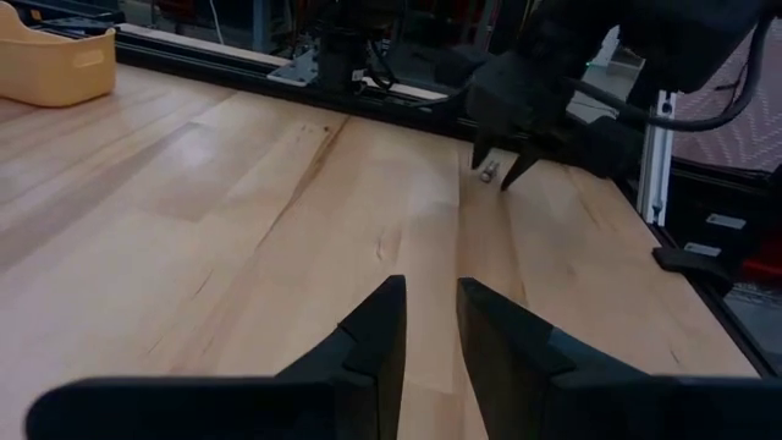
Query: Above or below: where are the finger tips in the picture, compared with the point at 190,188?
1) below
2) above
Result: 1
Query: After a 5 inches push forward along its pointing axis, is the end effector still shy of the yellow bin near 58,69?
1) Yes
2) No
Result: 1
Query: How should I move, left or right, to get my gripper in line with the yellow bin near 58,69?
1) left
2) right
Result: 1
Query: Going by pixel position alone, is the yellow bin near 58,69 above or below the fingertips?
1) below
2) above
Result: 2
